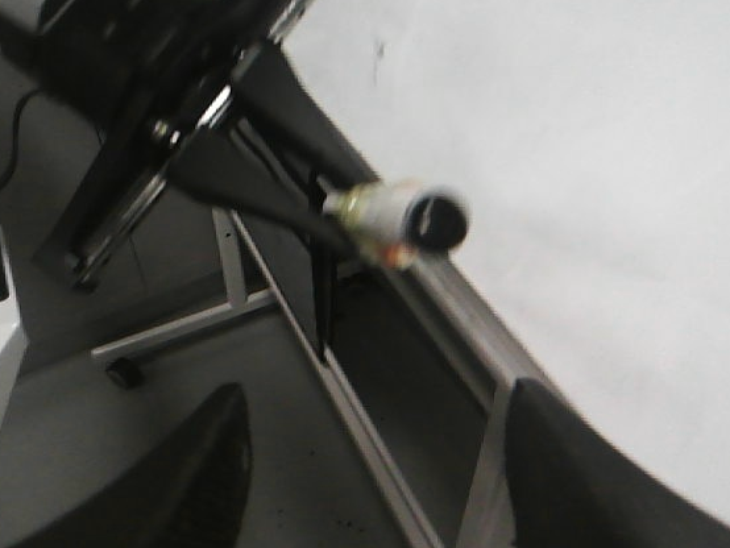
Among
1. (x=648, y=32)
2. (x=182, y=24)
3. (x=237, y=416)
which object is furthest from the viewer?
(x=648, y=32)

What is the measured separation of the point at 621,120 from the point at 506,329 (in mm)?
112

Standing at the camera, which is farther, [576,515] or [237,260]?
[237,260]

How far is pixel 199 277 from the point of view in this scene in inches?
53.43

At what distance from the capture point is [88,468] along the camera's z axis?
1.24 metres

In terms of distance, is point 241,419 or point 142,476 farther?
point 241,419

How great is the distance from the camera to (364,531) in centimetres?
114.8

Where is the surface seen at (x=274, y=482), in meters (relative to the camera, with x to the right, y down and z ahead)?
(-0.166, 0.385, 1.218)

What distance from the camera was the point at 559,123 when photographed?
1.044ft

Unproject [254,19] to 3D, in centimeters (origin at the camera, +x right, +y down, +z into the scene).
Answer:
(-4.0, -9.2, 23.3)

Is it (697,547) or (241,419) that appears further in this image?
(241,419)

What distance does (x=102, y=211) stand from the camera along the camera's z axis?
23.0 centimetres

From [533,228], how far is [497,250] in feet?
0.07

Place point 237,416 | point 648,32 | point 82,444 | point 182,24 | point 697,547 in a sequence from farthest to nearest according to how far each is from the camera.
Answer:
point 82,444, point 648,32, point 182,24, point 237,416, point 697,547

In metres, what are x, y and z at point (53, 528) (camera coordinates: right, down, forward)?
(-0.033, 0.027, 0.072)

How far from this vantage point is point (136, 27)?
0.706 ft

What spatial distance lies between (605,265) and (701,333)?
5.0 cm

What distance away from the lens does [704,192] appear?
0.26 metres

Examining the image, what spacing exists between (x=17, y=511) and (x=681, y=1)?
128.6 centimetres

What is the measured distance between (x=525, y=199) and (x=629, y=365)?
0.318 ft

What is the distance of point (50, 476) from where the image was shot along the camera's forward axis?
48.40 inches

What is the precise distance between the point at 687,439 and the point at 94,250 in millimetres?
231

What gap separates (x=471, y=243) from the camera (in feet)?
1.11
